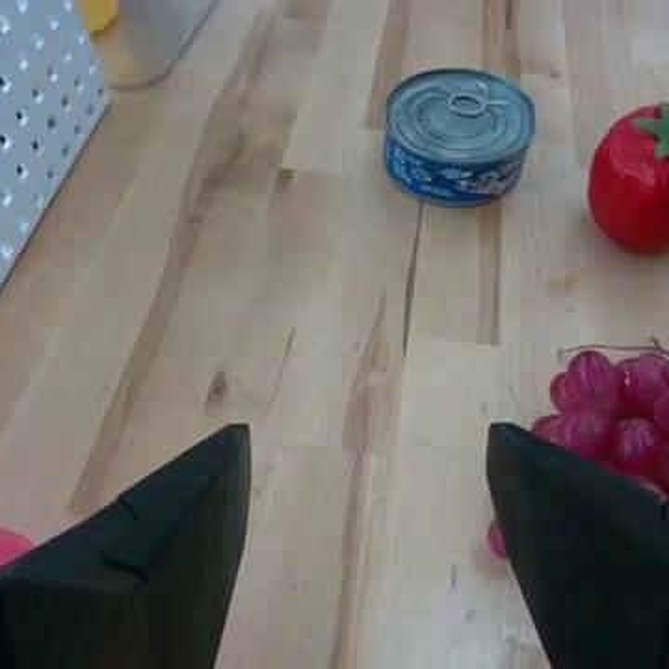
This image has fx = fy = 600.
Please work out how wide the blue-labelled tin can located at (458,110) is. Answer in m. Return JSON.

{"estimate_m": 0.077}

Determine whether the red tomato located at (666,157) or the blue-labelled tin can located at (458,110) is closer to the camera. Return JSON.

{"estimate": "red tomato"}

